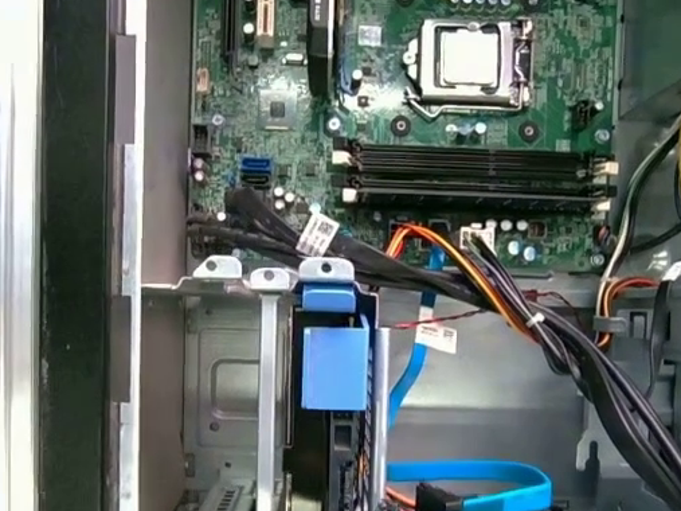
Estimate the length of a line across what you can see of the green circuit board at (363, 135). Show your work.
True span ≈ 23.2 cm
Opposite edges: (210, 135), (610, 135)
Apparent span = 610 - 210 = 400 px
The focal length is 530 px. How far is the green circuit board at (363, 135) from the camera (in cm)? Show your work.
Depth = focal length × true span / apparent span = 530 × 23.2 / 400 = 30.7 cm
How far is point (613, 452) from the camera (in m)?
0.272
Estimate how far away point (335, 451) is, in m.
0.175
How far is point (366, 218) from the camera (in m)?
0.306
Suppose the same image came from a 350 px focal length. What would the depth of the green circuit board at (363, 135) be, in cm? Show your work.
Depth = focal length × true span / apparent span = 350 × 23.2 / 400 = 20.3 cm
